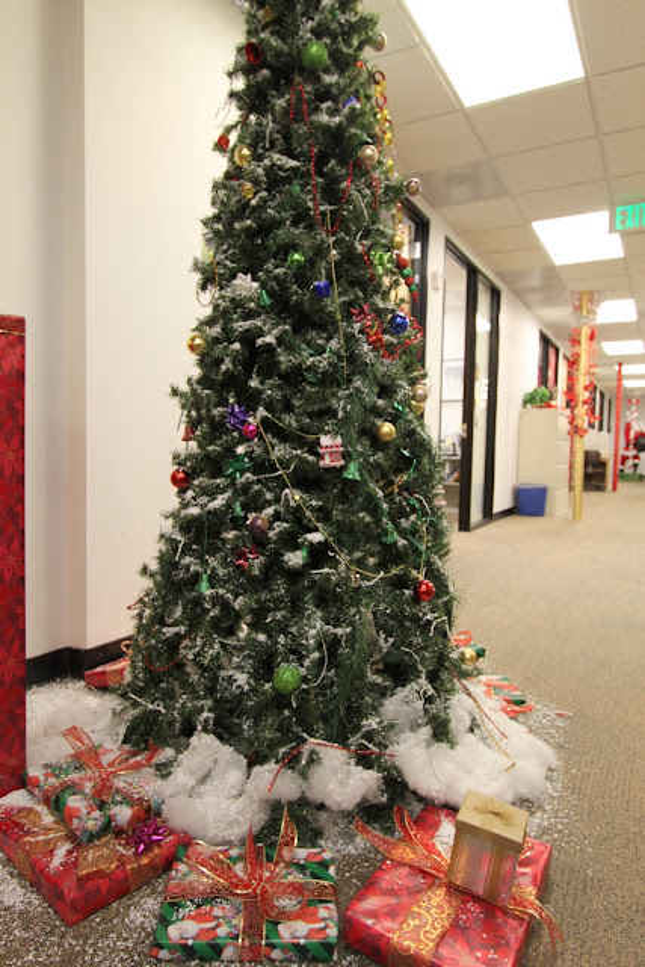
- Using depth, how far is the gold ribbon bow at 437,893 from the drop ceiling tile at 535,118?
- Just about 3.86 m.
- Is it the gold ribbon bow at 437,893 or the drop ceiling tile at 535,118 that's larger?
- I'd go with the drop ceiling tile.
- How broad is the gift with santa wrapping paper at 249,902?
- It's about 0.37 m across.
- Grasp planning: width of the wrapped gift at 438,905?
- I'd put it at 0.40 m.
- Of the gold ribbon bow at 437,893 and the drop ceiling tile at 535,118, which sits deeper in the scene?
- That's the drop ceiling tile.
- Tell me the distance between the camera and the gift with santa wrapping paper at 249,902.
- About 1.58 m from the camera.
